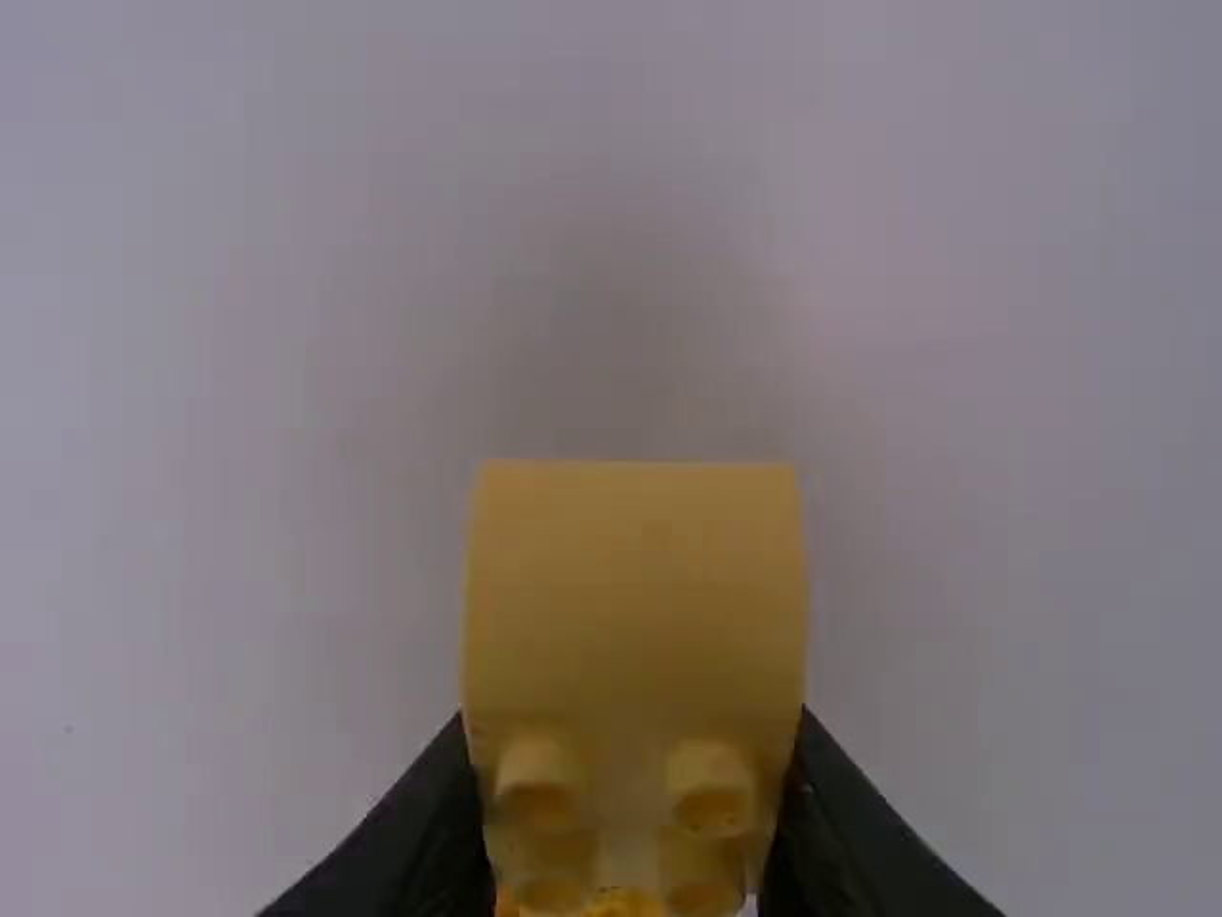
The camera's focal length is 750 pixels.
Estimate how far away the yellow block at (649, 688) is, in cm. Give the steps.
Real size ≈ 3.3 cm
Edges: (463, 688), (802, 688)
Apparent size = 802 - 463 = 339 px
Depth = focal length * real size / apparent size = 750 * 3.3 / 339 = 7.3 cm
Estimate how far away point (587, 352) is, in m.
0.135
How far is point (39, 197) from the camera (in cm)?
13.3
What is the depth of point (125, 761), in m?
0.162
